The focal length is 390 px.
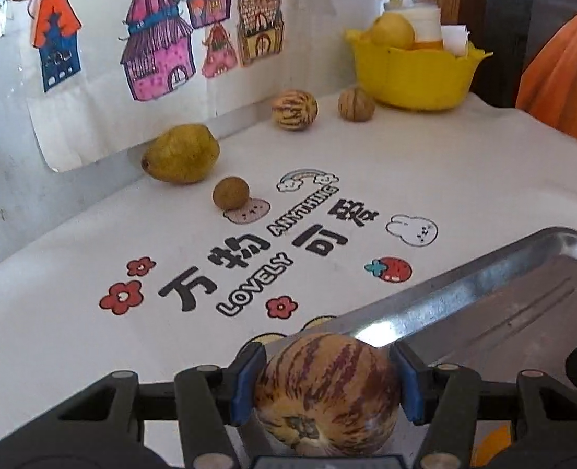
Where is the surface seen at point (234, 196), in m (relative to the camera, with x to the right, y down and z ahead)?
(-0.043, -0.030, 0.309)

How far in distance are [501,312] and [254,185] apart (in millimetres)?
233

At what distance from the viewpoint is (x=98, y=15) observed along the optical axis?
10.31 inches

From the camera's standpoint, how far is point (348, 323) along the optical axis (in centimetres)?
19.9

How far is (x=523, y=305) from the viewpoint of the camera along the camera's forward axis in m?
0.22

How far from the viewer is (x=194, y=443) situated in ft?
0.21

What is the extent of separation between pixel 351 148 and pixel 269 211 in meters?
0.15

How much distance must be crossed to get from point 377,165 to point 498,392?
31.9cm

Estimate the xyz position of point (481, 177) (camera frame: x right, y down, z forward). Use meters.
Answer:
(0.196, -0.061, 0.362)

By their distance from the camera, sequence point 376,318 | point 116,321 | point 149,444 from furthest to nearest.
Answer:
point 116,321
point 376,318
point 149,444

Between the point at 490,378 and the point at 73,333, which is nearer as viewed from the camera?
the point at 490,378

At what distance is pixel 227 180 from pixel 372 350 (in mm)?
220

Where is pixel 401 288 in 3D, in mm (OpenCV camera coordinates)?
(72, 34, 240)

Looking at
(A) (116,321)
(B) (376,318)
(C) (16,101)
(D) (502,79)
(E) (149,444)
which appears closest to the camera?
(E) (149,444)

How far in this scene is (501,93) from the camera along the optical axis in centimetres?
73.5

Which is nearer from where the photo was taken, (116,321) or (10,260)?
(116,321)

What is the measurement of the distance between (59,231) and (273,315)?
214 millimetres

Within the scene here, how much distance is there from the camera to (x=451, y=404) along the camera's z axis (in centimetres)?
7.9

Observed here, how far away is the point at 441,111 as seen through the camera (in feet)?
1.70

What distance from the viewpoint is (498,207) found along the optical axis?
31.5cm

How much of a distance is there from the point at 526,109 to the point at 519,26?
19.3cm

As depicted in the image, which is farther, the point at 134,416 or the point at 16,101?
the point at 16,101

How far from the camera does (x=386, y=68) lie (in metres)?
0.47
